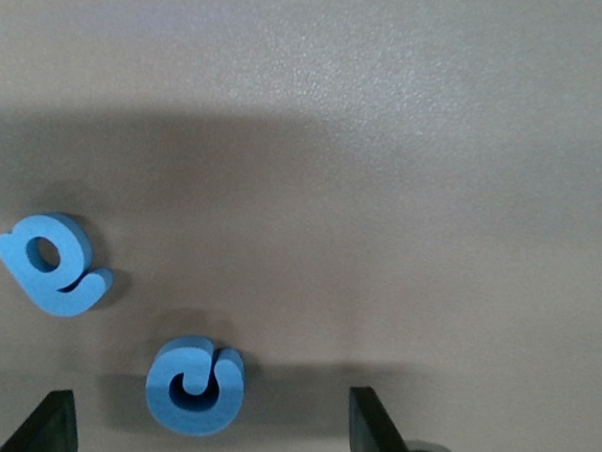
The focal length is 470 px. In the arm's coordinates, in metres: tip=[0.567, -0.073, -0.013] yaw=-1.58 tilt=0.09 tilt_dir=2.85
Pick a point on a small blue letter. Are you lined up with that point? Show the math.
Small blue letter: at (195, 386)
Going straight down, the gripper lands at: (213, 396)
Gap right in the image ~ -0.004 m
Gap up in the image ~ 0.013 m
Image right, in the arm's axes = (cos(yaw), sin(yaw)) = (cos(-1.58), sin(-1.58)) = (-0.009, -1.000)
Image up, in the arm's axes = (-sin(yaw), cos(yaw)) = (1.000, -0.009)
Move = gap right * image right + gap up * image up = -0.004 * (-0.009, -1.000) + 0.013 * (1.000, -0.009) = (0.013, 0.004) m
New position = tip + move = (0.567, -0.073) + (0.013, 0.004) = (0.580, -0.069) m
Distance to move = sqrt(0.013**2 + 0.004**2) = 0.014 m
Lined up (within 0.02 m)? 0.014 < 0.02, so yes
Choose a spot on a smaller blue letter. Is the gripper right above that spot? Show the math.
Smaller blue letter: at (64, 290)
Going straight down, the gripper lands at: (213, 396)
Gap right in the image ~ -0.044 m
Gap up in the image ~ 0.044 m
Image right, in the arm's axes = (cos(yaw), sin(yaw)) = (cos(-1.58), sin(-1.58)) = (-0.009, -1.000)
Image up, in the arm's axes = (-sin(yaw), cos(yaw)) = (1.000, -0.009)
Move = gap right * image right + gap up * image up = -0.044 * (-0.009, -1.000) + 0.044 * (1.000, -0.009) = (0.044, 0.044) m
New position = tip + move = (0.567, -0.073) + (0.044, 0.044) = (0.611, -0.029) m
Distance to move = sqrt(0.044**2 + 0.044**2) = 0.062 m
Lined up (within 0.02 m)? 0.062 >= 0.02, so no
